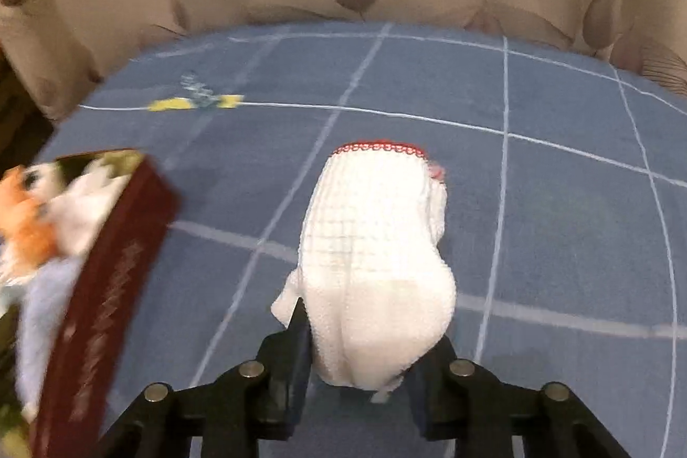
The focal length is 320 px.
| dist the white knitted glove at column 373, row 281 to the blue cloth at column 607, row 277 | 14 cm |
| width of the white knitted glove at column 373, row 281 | 5 cm |
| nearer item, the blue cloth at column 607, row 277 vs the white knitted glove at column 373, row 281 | The white knitted glove |
